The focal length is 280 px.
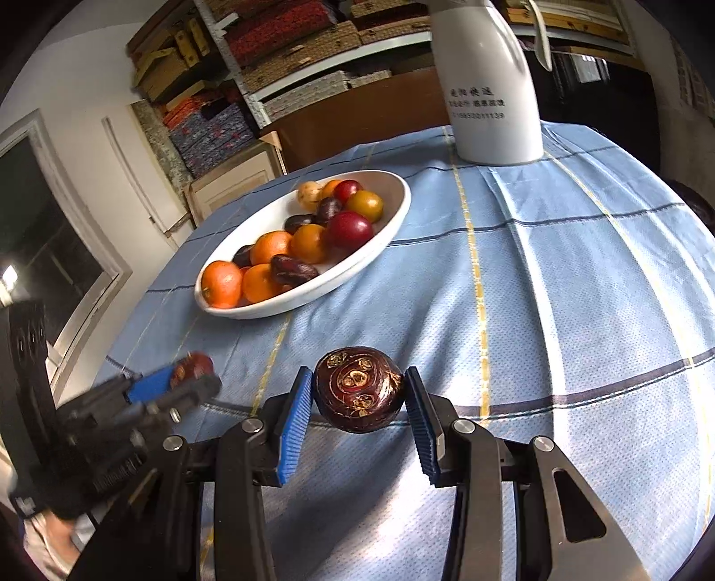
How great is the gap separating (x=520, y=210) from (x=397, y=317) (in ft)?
0.55

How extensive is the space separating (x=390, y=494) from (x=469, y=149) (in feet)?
1.32

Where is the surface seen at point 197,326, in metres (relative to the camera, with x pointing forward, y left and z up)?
(0.287, 0.193, -0.026)

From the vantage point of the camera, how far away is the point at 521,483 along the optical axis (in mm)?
57

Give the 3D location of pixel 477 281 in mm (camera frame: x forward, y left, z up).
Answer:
(186, -86, 16)

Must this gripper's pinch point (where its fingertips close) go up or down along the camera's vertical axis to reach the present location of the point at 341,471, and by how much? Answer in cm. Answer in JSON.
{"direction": "down", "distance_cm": 5.5}

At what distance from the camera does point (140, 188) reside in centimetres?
100.9

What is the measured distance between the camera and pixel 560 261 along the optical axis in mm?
168

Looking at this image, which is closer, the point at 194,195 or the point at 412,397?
the point at 412,397

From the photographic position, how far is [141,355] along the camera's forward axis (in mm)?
301

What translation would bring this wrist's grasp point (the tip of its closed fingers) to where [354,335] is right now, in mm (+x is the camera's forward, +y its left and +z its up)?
(66, 5, 14)

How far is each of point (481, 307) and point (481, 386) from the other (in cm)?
5.7

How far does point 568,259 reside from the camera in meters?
0.17

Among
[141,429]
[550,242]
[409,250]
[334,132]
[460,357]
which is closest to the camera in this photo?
[141,429]

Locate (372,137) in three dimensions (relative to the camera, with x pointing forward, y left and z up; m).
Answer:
(1.000, -0.056, 0.695)

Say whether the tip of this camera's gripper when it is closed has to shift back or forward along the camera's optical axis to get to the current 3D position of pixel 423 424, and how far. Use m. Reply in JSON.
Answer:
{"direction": "back", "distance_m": 0.047}

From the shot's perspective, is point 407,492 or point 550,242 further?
point 550,242

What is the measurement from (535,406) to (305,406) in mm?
114

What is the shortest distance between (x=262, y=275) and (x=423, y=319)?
13.4 cm

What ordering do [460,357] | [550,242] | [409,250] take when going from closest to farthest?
[460,357] < [550,242] < [409,250]

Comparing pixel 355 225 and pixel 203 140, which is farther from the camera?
pixel 203 140

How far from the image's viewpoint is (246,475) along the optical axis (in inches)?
2.12

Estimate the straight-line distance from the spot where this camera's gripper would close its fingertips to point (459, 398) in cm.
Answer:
5.5

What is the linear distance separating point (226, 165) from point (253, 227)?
110.0cm

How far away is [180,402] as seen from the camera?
125 millimetres

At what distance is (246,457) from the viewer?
0.06 m

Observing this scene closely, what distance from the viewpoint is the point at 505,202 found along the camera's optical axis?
23.9 centimetres
